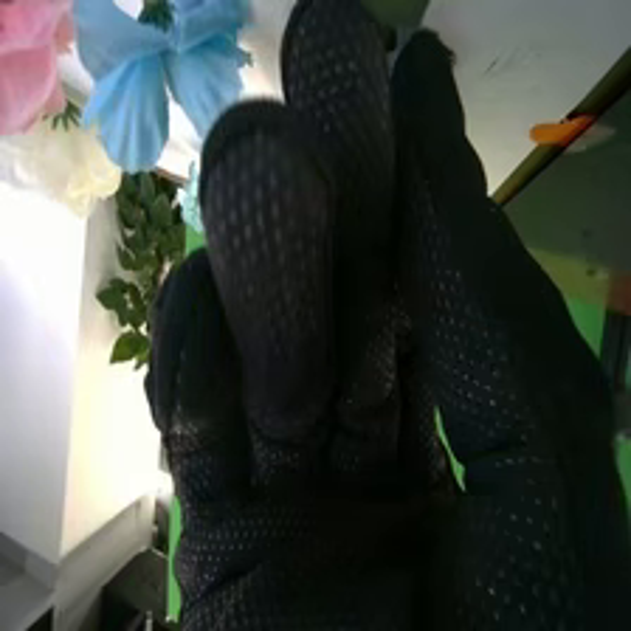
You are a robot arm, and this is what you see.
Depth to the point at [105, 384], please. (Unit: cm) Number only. 285
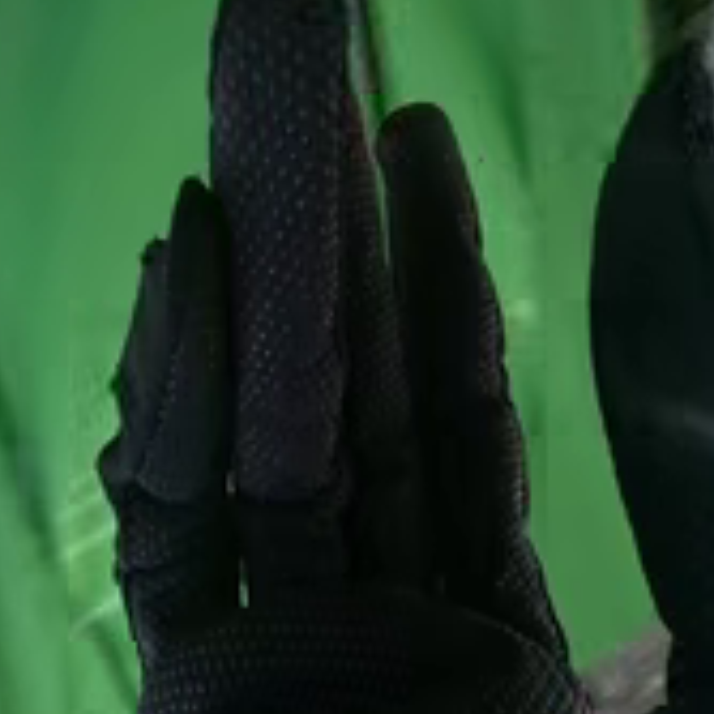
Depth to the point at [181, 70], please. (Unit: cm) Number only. 112
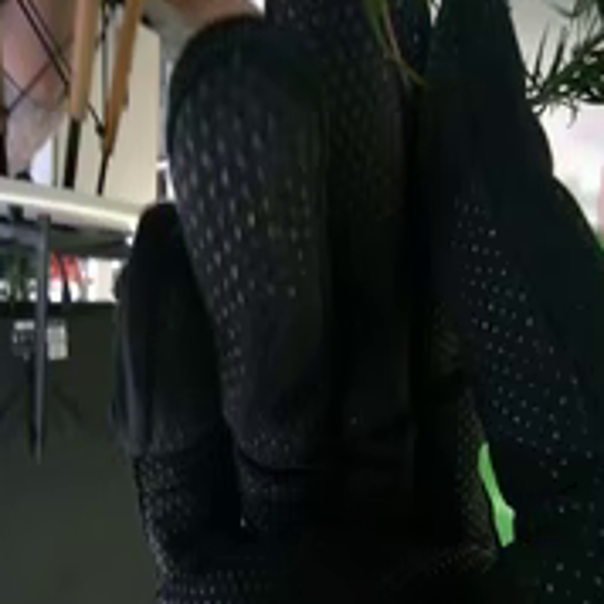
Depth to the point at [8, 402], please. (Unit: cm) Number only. 65
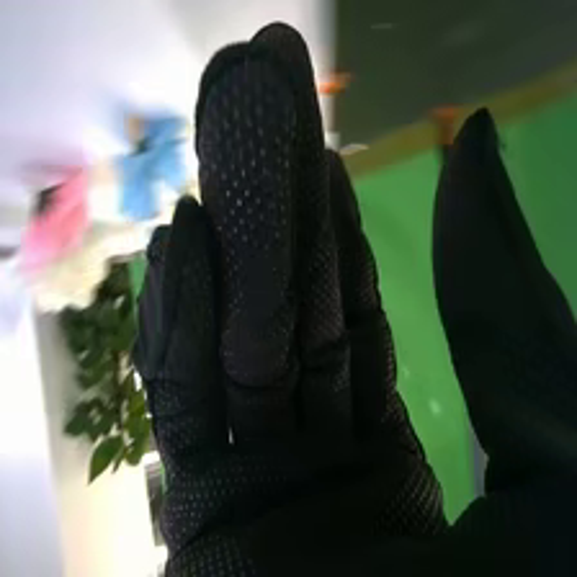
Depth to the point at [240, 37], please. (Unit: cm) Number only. 13
